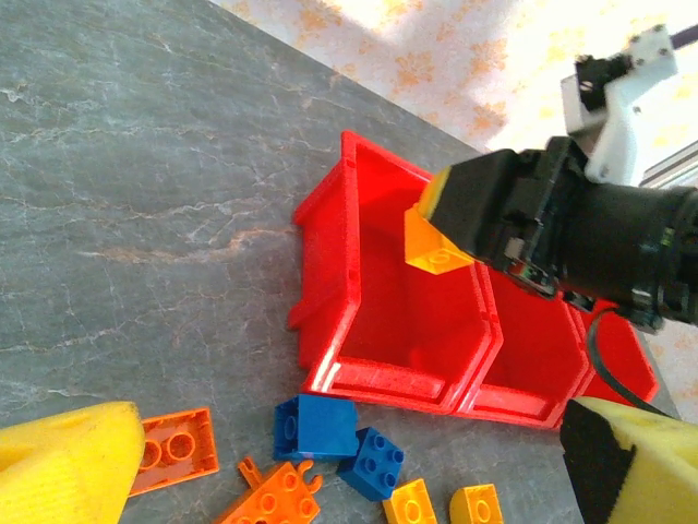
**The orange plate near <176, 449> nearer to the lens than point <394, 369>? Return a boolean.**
True

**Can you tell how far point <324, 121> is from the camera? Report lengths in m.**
0.441 metres.

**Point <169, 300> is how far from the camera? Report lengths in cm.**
26.1 centimetres, roughly.

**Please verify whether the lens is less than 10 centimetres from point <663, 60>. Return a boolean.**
False

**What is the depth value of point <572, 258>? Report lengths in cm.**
Roughly 20.0 centimetres.

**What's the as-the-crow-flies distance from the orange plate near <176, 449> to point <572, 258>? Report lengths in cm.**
Roughly 21.2 centimetres.

